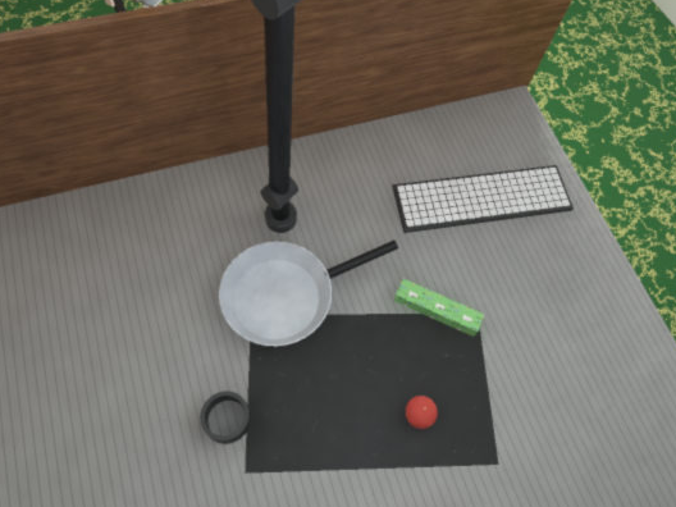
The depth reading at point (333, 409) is 1.21 m.
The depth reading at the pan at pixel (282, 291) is 1.31 m.
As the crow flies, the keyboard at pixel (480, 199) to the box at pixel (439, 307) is 0.32 m.
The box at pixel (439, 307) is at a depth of 1.28 m.
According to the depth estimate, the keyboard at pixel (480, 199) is 1.43 m from the camera.
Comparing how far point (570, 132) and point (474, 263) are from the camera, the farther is point (570, 132).
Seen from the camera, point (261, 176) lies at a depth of 1.44 m.
